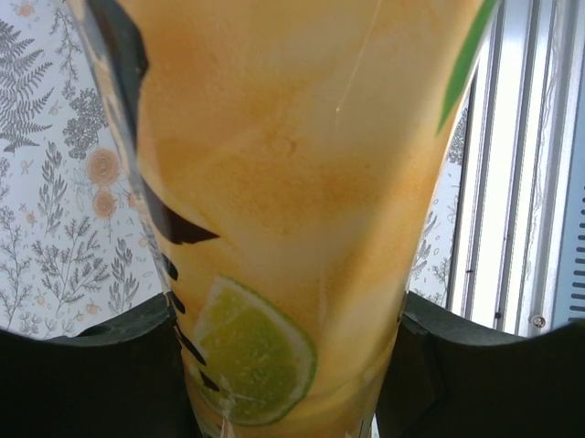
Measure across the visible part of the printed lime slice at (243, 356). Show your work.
Physical size ≈ 2.8 cm
Edge pixels: (195, 332), (308, 389)
Size in the image = √((308 - 195)² + (389 - 332)²) = 127 px
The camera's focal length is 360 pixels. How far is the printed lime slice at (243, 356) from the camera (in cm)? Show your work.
Depth = focal length × physical size / size in the image = 360 × 2.8 / 127 = 7.9 cm
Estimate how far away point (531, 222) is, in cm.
33.1
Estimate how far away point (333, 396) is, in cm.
8.4
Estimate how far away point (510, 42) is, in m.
0.332
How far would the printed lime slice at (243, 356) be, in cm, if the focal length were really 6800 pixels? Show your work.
Depth = focal length × physical size / size in the image = 6800 × 2.8 / 127 = 149.9 cm
